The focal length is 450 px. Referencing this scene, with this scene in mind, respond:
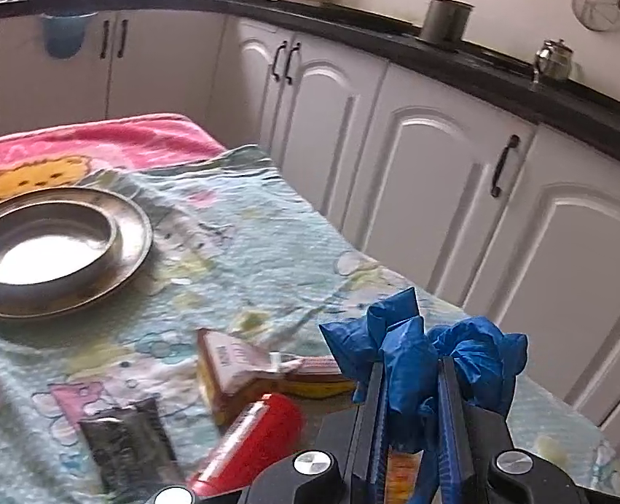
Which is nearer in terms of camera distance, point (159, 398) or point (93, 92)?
point (159, 398)

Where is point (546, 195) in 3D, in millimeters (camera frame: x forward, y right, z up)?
(721, 418, 107)

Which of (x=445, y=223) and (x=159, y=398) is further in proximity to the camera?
(x=445, y=223)

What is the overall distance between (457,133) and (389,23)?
0.618 m

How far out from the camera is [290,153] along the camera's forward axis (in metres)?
1.320

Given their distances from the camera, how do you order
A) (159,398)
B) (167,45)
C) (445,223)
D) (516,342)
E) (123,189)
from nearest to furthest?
(516,342) → (159,398) → (123,189) → (445,223) → (167,45)

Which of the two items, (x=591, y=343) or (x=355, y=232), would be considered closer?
(x=591, y=343)

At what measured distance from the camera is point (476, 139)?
0.816 metres

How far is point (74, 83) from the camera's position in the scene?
1.260 m

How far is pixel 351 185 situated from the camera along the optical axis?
1.131 m

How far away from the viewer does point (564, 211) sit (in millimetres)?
697

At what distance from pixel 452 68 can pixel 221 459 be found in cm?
83.0

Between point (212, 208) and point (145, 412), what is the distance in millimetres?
263

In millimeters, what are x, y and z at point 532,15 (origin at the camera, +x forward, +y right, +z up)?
(1138, 651, 758)

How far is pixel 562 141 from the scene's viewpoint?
0.673 metres

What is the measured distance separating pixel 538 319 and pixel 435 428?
2.598ft

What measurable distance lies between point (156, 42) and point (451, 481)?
1.610m

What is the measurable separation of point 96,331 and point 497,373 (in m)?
0.275

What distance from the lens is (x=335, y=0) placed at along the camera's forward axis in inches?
71.21

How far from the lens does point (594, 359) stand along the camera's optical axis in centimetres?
69.0

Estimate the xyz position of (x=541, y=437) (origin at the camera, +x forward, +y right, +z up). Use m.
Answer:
(0.275, 0.164, -0.137)

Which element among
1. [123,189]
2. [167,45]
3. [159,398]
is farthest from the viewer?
[167,45]

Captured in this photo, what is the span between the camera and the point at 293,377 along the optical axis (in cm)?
27.0
